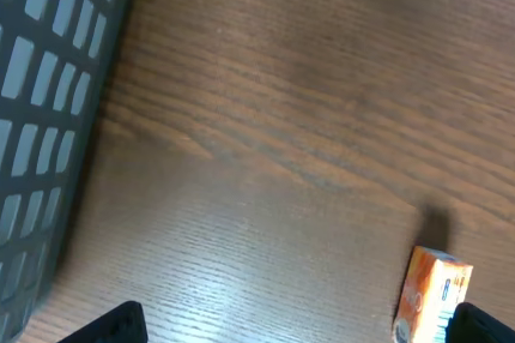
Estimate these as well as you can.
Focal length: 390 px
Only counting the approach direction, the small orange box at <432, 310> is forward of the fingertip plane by 114 mm.
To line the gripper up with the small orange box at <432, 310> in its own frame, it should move 88 mm to the right and 105 mm down.
